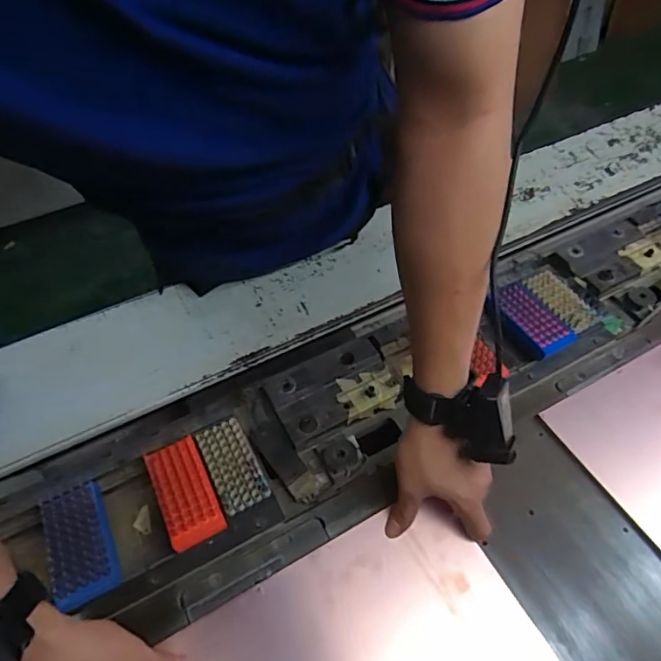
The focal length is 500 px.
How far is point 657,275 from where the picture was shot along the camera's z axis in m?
0.757

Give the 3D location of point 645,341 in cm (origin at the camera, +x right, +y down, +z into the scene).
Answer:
(41.4, 1.4, 65.3)

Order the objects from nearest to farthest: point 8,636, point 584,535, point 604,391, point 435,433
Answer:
1. point 8,636
2. point 435,433
3. point 584,535
4. point 604,391

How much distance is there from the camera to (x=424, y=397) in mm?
429

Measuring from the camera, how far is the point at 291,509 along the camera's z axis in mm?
540

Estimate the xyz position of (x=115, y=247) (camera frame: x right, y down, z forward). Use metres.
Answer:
(-0.803, -0.312, 1.861)

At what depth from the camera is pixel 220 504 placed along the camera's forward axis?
0.511 meters

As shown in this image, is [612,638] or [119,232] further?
[119,232]

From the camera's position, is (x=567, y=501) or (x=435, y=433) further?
(x=567, y=501)

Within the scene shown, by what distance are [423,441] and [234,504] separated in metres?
0.214

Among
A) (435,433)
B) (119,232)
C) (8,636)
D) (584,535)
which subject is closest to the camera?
(8,636)

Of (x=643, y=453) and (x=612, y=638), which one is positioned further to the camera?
(x=643, y=453)

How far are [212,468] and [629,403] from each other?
19.07 inches

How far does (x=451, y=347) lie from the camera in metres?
0.405

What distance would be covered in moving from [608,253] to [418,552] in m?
0.546

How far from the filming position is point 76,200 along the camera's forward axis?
187.8 cm

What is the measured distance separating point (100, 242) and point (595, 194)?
5.526 ft

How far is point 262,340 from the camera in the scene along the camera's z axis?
59.7 cm

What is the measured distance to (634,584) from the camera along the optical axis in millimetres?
471

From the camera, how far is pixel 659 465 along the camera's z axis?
1.751ft

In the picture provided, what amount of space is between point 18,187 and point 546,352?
6.142 feet

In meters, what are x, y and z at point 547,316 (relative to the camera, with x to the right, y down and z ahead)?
(0.287, -0.018, 0.657)

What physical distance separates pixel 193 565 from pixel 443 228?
39.5cm
